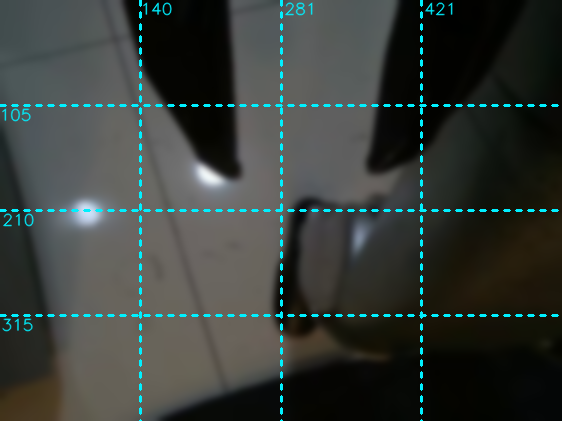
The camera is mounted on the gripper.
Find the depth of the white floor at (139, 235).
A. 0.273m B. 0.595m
B
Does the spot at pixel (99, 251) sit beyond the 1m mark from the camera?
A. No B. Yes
A
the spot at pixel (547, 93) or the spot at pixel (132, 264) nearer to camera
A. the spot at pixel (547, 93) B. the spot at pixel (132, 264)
A
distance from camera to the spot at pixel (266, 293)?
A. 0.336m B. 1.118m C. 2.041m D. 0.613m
D
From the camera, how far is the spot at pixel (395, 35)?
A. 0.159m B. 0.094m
B
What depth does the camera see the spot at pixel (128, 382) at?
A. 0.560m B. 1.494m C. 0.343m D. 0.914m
A
